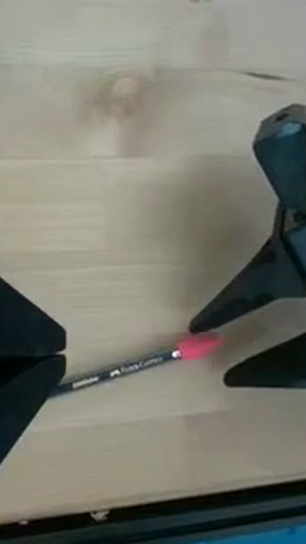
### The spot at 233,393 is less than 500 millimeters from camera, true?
Yes

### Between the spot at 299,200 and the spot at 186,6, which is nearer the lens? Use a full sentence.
Checking the spot at 186,6 against the spot at 299,200, the one with less depth is the spot at 299,200.

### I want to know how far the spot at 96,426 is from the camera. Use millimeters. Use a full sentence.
Looking through the camera, the spot at 96,426 is about 300 millimeters away.

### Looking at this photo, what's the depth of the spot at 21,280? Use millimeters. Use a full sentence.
The z-distance from the camera to the spot at 21,280 is 284 millimeters.

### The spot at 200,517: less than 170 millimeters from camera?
No

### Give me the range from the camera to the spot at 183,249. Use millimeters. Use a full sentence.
From where the picture was taken, the spot at 183,249 is about 306 millimeters away.

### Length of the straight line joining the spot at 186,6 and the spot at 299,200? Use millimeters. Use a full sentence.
The actual distance between the spot at 186,6 and the spot at 299,200 is close to 135 millimeters.

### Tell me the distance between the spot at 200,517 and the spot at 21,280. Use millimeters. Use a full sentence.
The estimated distance from the spot at 21,280 to the spot at 200,517 is 168 millimeters.

